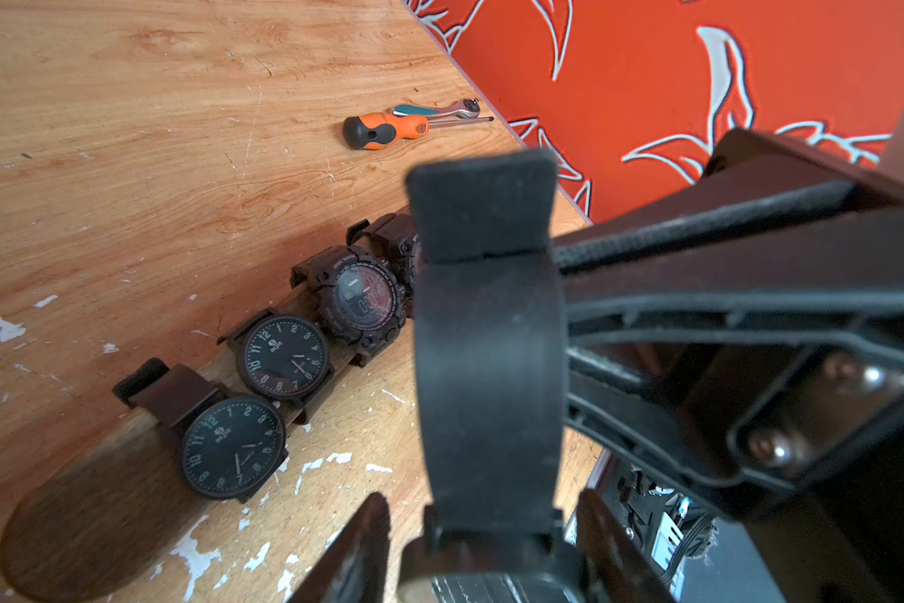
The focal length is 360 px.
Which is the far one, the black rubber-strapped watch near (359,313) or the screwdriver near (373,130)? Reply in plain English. The screwdriver is further.
